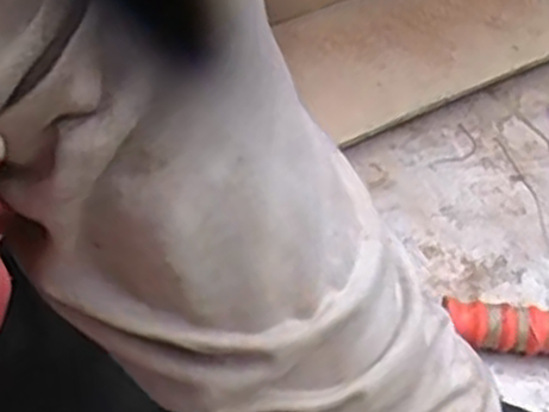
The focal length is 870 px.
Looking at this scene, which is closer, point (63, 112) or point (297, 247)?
point (63, 112)

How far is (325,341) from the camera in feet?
0.885

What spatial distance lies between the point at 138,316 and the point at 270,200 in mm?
55

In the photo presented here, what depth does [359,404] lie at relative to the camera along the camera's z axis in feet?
0.919

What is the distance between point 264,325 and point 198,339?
0.068 feet

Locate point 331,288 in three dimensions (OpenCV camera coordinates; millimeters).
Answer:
(18, 26, 271)

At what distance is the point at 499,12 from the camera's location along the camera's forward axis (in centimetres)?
73.4

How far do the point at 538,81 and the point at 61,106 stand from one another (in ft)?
2.038

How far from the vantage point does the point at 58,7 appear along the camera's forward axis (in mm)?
202

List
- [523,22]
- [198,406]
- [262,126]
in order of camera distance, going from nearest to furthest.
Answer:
[262,126]
[198,406]
[523,22]

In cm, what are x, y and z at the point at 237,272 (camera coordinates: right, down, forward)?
(-1.0, 1.9, 25.4)

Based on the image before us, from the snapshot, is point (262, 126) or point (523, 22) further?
point (523, 22)

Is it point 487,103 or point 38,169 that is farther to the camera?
point 487,103

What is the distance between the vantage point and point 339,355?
0.915 feet

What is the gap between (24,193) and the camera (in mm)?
244

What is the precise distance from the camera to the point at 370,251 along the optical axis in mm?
284

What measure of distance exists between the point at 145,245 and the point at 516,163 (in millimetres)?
510

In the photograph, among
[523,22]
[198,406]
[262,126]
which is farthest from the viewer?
[523,22]

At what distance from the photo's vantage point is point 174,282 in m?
0.258

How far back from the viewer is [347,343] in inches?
10.89

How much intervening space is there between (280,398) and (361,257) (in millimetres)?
51

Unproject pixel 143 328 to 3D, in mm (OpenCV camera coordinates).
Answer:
(-39, 37, 270)

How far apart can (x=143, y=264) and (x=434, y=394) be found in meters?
0.110
